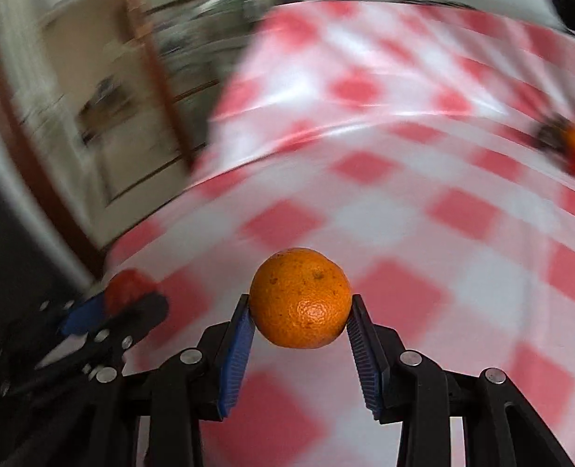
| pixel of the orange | [300, 299] |
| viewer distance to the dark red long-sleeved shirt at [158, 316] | No dark red long-sleeved shirt visible. |
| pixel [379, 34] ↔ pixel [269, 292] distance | 39.4cm. |
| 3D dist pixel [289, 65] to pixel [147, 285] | 28.6cm. |
